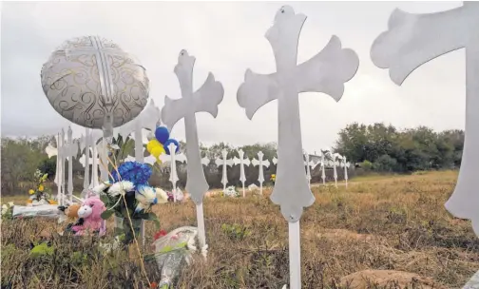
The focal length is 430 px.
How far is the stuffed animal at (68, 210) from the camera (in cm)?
432.4
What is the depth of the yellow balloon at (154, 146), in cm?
373.4
